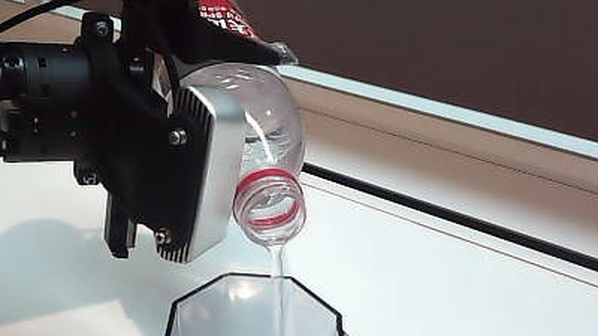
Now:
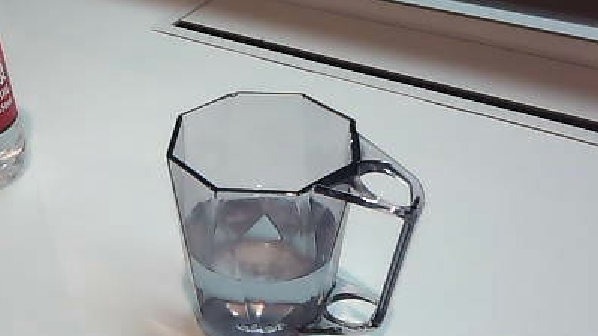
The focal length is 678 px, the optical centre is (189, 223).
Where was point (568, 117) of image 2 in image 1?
[556, 247]
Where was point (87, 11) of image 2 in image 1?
hidden
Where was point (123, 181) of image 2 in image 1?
[121, 312]
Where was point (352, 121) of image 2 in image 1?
[338, 316]
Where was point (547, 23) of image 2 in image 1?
[538, 136]
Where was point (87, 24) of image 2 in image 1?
hidden
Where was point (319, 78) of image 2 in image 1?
[317, 195]
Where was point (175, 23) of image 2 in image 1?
hidden
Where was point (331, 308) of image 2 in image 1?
out of view
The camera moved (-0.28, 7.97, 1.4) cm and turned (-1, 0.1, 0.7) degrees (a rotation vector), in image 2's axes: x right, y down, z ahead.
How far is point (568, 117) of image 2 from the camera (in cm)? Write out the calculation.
Same point in image 1: (556, 247)
Lens distortion: small
Without the rotation = (556, 247) rotated by (1, -0.1, -0.7) degrees = (555, 231)
Parallax in y = 231 - 117 = 114 px
Pixels from centre = 231 - 223 = 8 px
Depth = (focal length × move down - pixels from centre × move ahead) / parallax = (678 × 7.97 - 8 × 1.4) / 114 = (5403.66 - 11.2) / 114 = 5392.46 / 114 = 47.3 cm
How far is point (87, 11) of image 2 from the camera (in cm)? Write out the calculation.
Same point in image 1: hidden, so can't triangulate
Depth ≈ 65.4 cm
